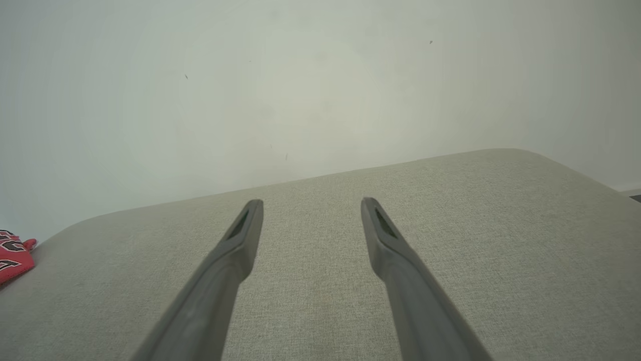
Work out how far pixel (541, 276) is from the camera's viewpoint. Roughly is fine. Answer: The distance between the lens and pixel (541, 276) is 8 inches.
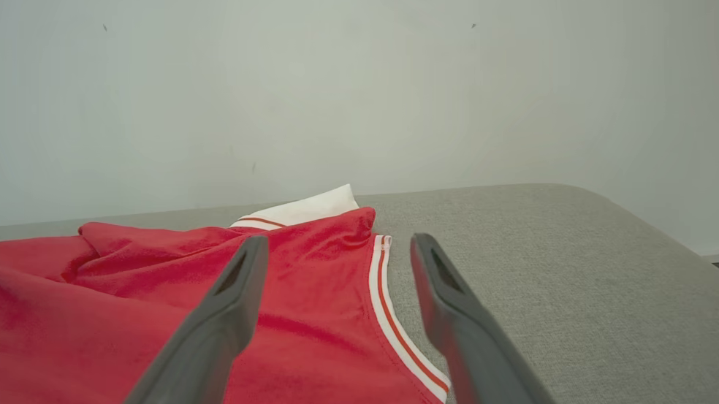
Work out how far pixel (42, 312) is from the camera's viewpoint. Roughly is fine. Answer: The distance between the lens and pixel (42, 312) is 9 inches.
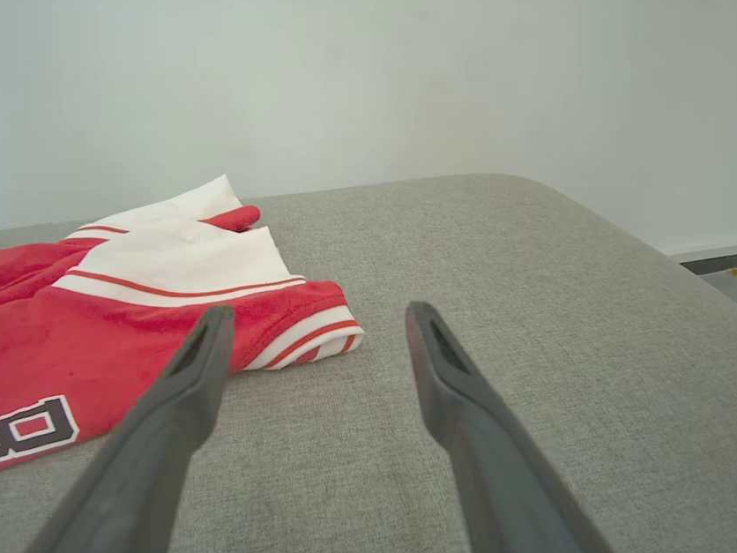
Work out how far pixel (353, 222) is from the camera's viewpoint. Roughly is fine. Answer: The distance between the lens and pixel (353, 222) is 15 inches.
